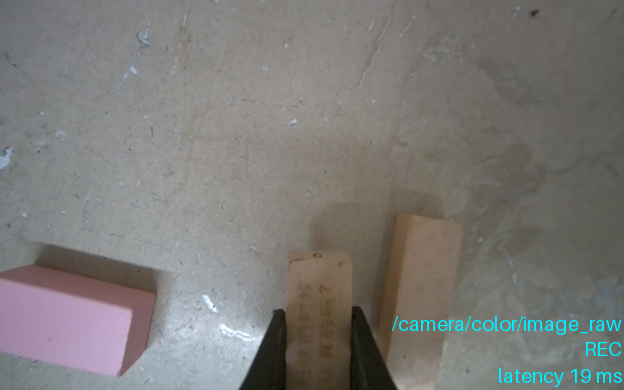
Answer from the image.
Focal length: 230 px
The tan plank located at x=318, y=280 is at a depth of 8.0 cm.
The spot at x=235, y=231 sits 11.1 cm from the camera.
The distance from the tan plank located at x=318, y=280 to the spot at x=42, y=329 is 11.9 cm.
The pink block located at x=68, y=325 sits 9.6 cm from the camera.
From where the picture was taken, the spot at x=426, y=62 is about 11.1 cm away.
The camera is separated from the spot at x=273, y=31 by 10.9 cm.
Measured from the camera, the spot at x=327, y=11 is 10.9 cm away.
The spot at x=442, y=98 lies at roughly 11.2 cm from the camera.
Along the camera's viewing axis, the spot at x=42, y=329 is 9.6 cm out.
